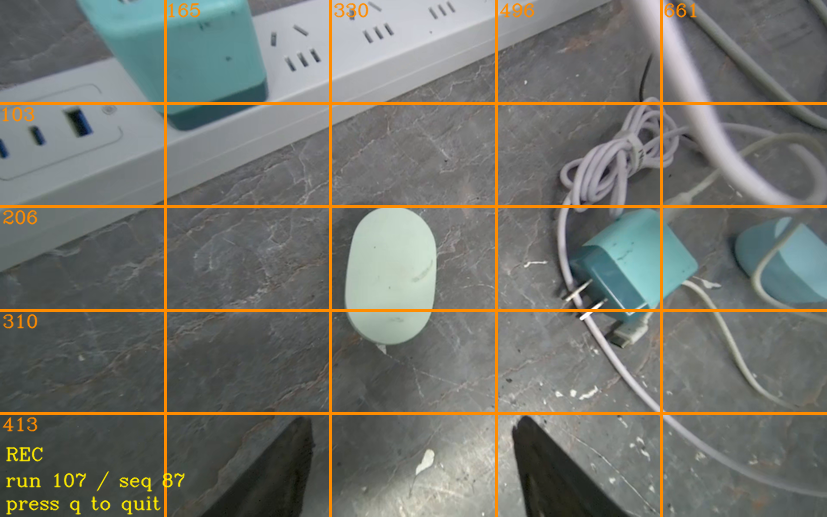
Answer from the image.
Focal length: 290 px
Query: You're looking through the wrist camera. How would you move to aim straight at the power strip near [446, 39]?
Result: right: 20 millimetres, up: 119 millimetres
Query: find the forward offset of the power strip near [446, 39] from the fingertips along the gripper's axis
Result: 134 millimetres
